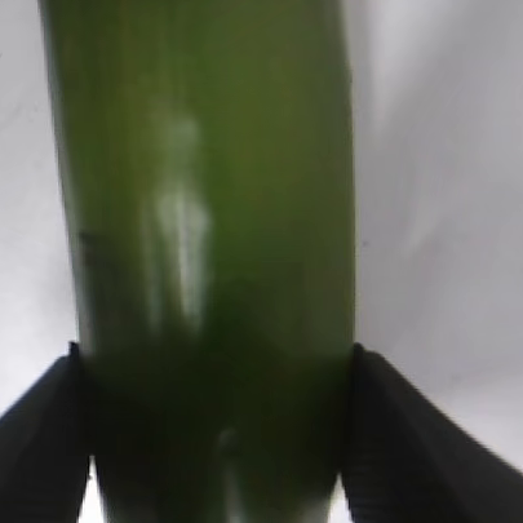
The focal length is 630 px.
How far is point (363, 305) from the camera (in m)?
0.13
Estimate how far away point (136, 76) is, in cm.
8.9
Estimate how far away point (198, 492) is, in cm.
10.5
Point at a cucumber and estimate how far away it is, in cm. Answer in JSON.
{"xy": [200, 89], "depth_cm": 8.9}
